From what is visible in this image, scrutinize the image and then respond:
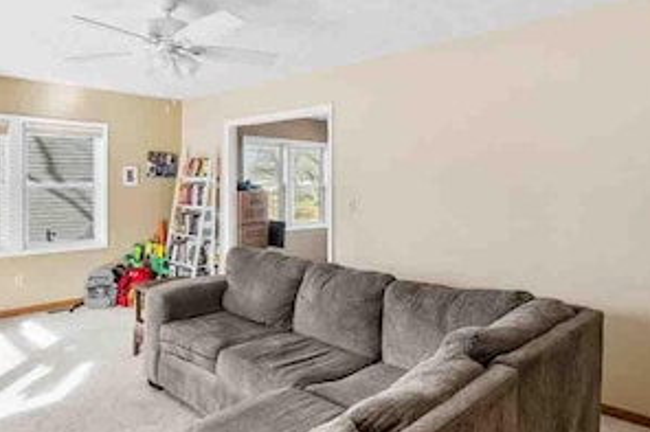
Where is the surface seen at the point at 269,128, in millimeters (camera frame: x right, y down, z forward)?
(-811, -1186, 6360)

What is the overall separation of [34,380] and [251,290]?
1605 millimetres

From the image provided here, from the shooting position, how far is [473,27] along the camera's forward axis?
3.36 m

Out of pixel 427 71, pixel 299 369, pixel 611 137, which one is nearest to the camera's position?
pixel 299 369

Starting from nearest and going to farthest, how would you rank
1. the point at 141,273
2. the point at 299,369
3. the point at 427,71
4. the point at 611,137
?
the point at 299,369 < the point at 611,137 < the point at 427,71 < the point at 141,273

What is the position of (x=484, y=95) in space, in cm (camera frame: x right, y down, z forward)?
(103, -84, 351)

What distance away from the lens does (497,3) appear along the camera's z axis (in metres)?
2.93

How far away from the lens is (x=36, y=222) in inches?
178

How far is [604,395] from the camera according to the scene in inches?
127

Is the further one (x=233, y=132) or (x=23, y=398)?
(x=233, y=132)

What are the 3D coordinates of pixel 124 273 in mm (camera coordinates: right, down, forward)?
(-2217, 614, 5001)

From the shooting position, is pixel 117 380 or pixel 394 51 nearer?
pixel 117 380

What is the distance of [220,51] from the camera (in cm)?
304

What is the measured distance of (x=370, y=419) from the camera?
4.15ft

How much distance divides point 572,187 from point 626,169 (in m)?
0.28

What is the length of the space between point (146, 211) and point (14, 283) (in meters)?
1.60

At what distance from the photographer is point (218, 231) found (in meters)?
5.30

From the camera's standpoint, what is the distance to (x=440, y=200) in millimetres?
3756

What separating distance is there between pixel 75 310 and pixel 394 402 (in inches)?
170

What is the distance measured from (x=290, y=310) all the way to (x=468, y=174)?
158 cm

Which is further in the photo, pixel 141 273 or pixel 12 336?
pixel 141 273

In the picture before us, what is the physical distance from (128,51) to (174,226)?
2.65 meters

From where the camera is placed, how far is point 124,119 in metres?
5.08
